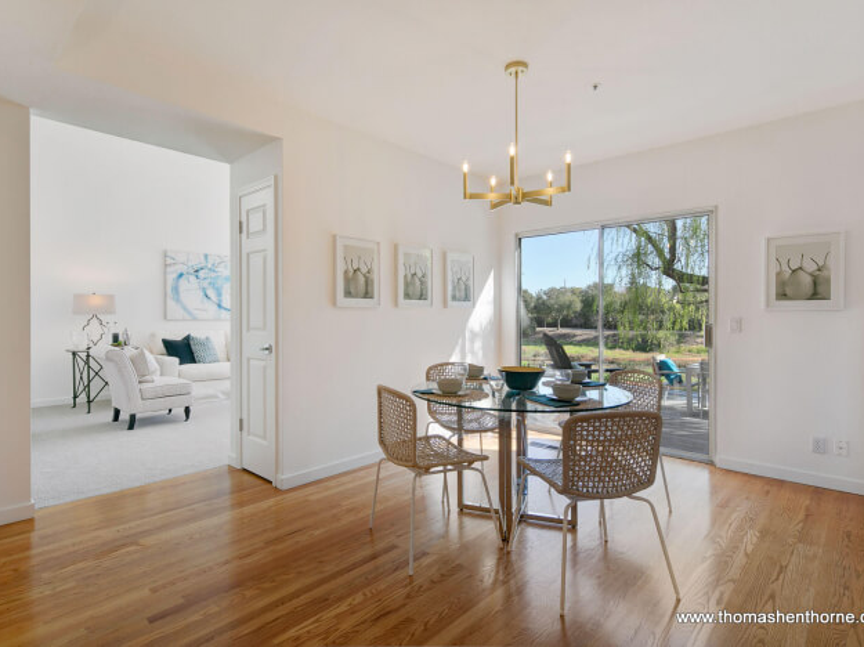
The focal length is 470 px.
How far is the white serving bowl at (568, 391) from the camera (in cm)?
230.3
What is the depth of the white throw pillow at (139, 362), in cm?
522.3
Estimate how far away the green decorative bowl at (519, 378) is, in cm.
262.9
